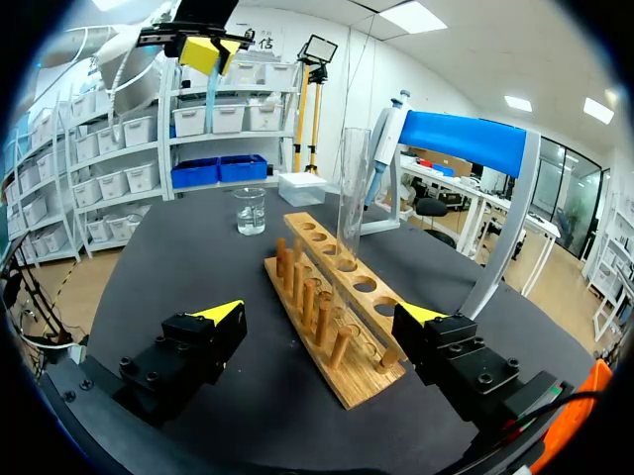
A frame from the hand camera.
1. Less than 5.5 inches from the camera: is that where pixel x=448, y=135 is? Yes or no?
No.
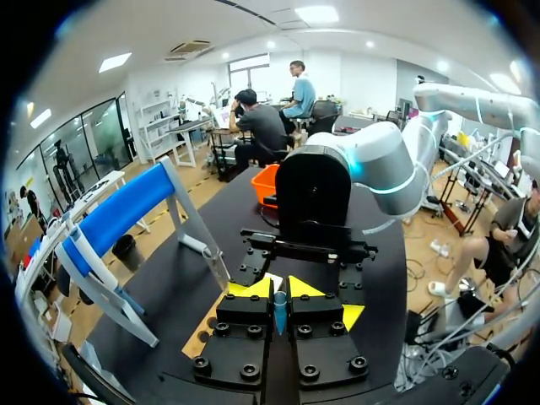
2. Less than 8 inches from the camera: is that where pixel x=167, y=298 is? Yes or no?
No.
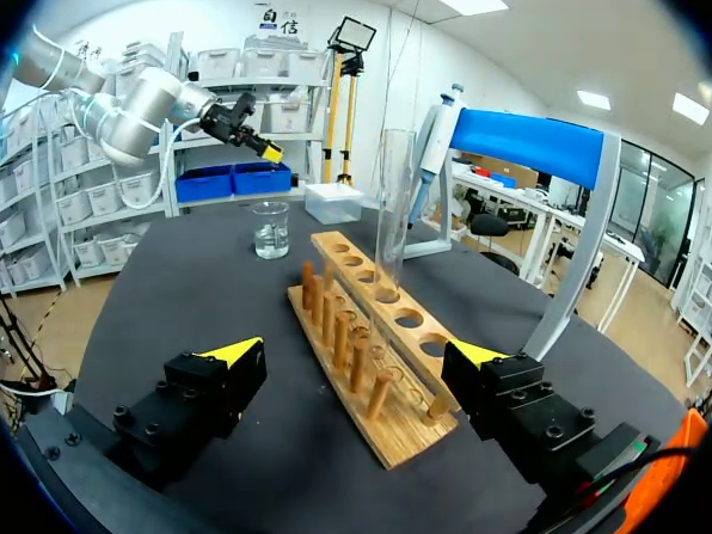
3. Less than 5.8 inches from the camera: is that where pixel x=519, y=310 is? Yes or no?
No.
